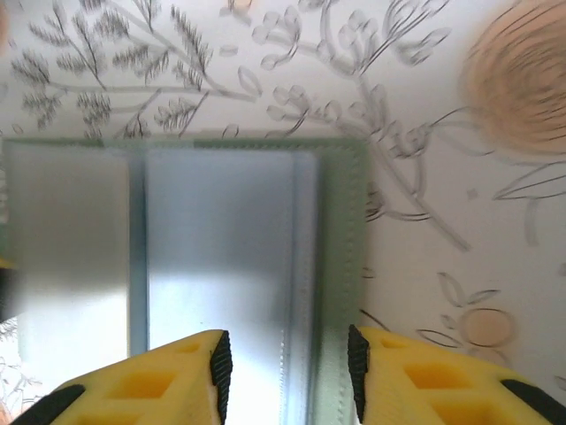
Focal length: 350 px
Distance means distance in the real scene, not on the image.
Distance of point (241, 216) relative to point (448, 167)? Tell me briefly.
Roughly 6.2 cm in a straight line.

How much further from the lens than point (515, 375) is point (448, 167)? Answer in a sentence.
Point (448, 167) sits 2.8 cm further back.

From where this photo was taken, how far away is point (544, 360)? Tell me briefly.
Estimated at 8.8 cm.

